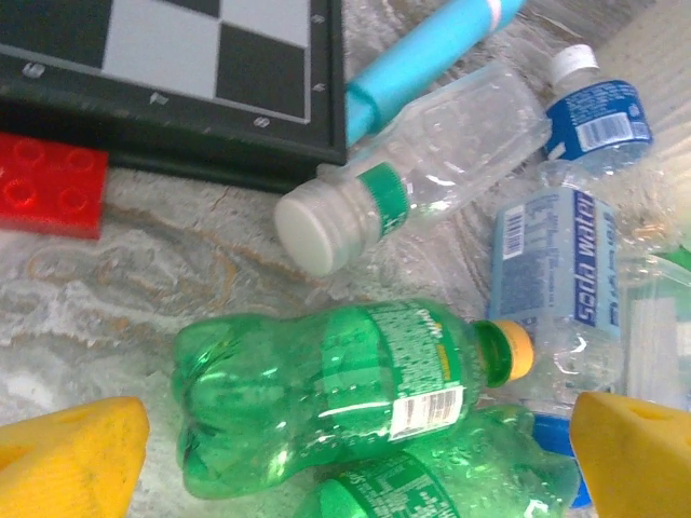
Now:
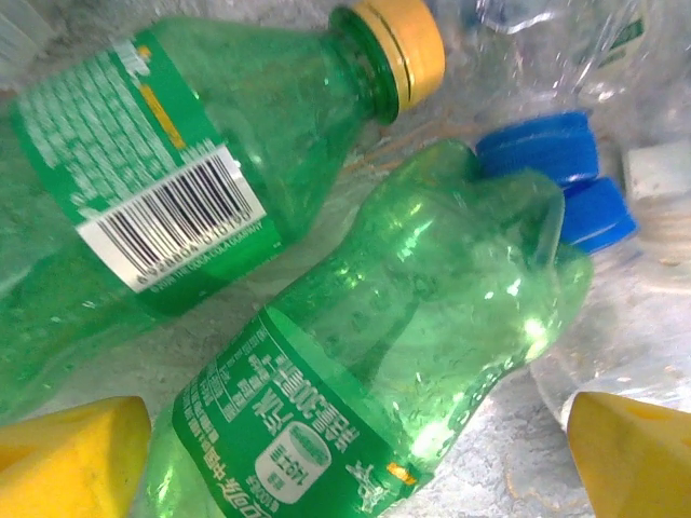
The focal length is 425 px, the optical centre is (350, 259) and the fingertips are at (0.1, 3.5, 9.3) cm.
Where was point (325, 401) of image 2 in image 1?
out of view
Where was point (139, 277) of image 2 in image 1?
[397, 433]
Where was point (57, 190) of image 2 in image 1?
[394, 378]
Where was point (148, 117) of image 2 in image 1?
[438, 359]
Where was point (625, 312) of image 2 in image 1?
out of view
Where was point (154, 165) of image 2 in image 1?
[434, 383]
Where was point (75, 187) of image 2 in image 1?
[401, 381]
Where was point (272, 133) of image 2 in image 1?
[472, 384]
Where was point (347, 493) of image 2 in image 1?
out of view
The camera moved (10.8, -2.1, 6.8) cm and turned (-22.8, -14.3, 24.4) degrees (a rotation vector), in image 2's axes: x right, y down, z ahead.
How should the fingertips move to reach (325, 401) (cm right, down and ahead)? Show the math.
Match in image 1: out of view, so can't triangulate
Depth by eye ≈ 7.5 cm
Right of the camera = (x - centre x) × depth / focal length = (325 - 350) × 7.5 / 425 = -0.4 cm
Down from the camera = (y - centre y) × depth / focal length = (401 - 259) × 7.5 / 425 = 2.5 cm
Offset = (right, down, depth) - fingertips = (-0.4, 2.5, 7.5) - (0.1, 3.5, 9.3) = (-0.5, -1.0, -1.8) cm
Between the fingers? maybe
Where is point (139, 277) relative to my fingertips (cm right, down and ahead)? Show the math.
Match in image 1: (397, 433)
Lens distortion: small
With the camera's turn undone = (397, 433) rotated by (22.8, 14.3, -24.4) degrees = (535, 208)
Parallax in x = 535 - 139 = 396 px
Pixels from centre = 535 - 350 = 185 px
Depth = (focal length × move right - pixels from centre × move ahead) / parallax = (425 × 10.8 - 185 × 6.8) / 396 = (4590 - 1258) / 396 = 3332 / 396 = 8.4 cm
Right of the camera = (x - centre x) × depth / focal length = (139 - 350) × 8.4 / 425 = -4.2 cm
Down from the camera = (y - centre y) × depth / focal length = (277 - 259) × 8.4 / 425 = 0.4 cm
Offset = (right, down, depth) - fingertips = (-4.2, 0.4, 8.4) - (0.1, 3.5, 9.3) = (-4.3, -3.1, -0.9) cm
Between the fingers? no
